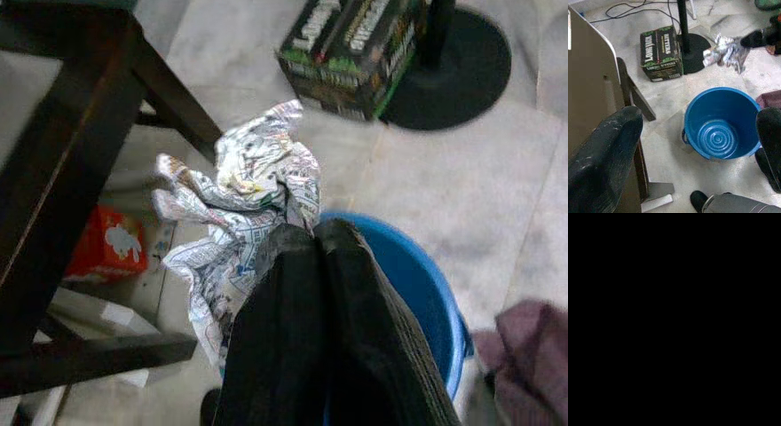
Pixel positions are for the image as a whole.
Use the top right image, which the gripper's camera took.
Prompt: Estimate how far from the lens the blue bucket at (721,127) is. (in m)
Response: Roughly 0.812 m from the viewpoint.

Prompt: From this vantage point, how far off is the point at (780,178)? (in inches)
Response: Close to 3.0 in.

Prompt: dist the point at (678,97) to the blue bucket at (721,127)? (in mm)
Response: I get 260 mm.

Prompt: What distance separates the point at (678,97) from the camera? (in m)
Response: Approximately 0.913 m.

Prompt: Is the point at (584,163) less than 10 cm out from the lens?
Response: yep

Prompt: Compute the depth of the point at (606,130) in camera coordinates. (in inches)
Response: It's roughly 2.8 in from the lens.

